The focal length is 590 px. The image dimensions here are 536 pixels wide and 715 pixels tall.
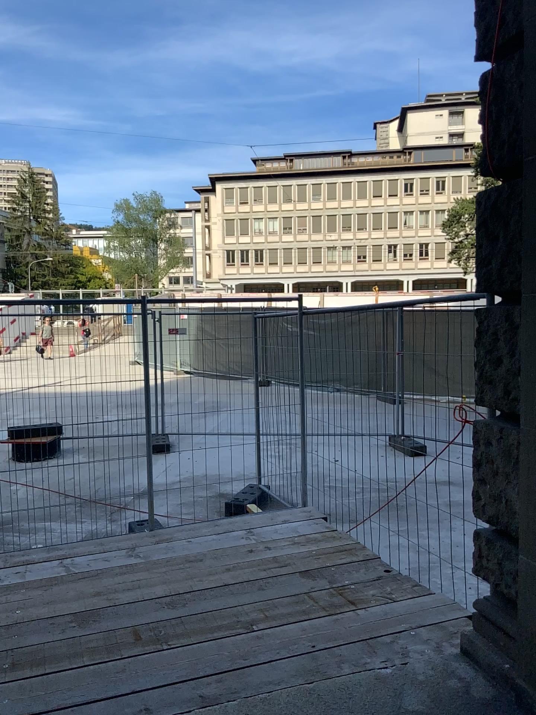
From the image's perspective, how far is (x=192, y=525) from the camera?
464 cm

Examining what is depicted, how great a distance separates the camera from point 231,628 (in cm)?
303

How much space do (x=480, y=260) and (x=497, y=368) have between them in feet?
1.60

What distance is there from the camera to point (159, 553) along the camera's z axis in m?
4.00

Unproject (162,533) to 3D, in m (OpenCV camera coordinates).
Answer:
(-0.78, 1.36, 4.39)

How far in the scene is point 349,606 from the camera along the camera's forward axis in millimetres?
3264

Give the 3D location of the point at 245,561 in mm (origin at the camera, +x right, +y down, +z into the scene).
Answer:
(-137, 1370, 3842)

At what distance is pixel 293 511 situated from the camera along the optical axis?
497 cm

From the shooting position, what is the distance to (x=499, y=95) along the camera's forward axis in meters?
2.51

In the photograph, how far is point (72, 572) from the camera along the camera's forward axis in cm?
371

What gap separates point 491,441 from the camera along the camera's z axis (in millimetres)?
2594

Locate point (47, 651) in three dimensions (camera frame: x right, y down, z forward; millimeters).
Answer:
(-1054, 1446, 2852)

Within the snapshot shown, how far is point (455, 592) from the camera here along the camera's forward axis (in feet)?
13.9

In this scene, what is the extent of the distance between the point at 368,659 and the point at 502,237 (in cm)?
200

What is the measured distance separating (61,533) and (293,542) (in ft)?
5.49

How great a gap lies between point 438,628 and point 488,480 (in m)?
0.93

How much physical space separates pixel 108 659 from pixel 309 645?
3.12 feet
